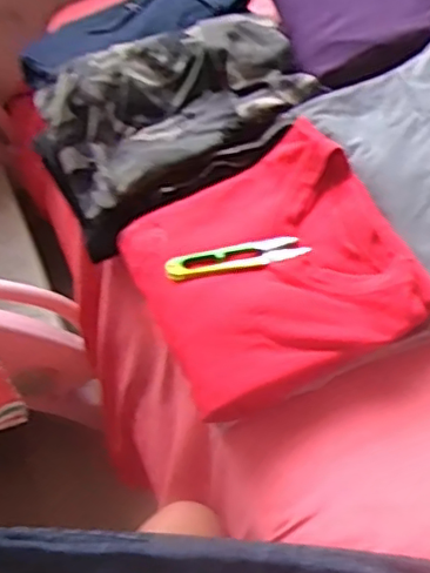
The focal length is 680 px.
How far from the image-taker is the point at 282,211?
0.635 metres

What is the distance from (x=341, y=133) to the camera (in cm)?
66.5

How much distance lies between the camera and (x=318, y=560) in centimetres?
48.5

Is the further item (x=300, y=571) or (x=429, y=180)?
(x=429, y=180)

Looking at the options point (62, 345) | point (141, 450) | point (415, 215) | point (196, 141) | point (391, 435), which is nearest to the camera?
point (391, 435)

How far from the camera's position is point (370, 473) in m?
0.531

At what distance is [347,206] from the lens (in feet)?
1.996

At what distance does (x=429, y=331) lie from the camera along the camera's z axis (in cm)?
58.4

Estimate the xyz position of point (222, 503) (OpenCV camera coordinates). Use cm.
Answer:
(0.6, 20.8, 63.8)

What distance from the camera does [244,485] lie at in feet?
1.951

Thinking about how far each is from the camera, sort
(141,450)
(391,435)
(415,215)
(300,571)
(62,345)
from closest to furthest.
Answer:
1. (300,571)
2. (391,435)
3. (415,215)
4. (141,450)
5. (62,345)

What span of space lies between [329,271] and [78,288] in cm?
38.9

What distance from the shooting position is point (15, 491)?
3.567ft

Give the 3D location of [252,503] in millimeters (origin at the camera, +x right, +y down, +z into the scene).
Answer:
(31, 189, 579)

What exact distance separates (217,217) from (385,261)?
160mm

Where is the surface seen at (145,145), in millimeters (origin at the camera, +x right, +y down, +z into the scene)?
(-65, -134, 712)

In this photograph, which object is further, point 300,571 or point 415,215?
point 415,215

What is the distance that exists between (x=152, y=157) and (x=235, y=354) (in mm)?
236

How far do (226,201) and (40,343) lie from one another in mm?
385

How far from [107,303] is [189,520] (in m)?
0.281

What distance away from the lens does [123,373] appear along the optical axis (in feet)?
2.715

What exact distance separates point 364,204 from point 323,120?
115 millimetres

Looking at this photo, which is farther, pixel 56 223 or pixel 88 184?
pixel 56 223
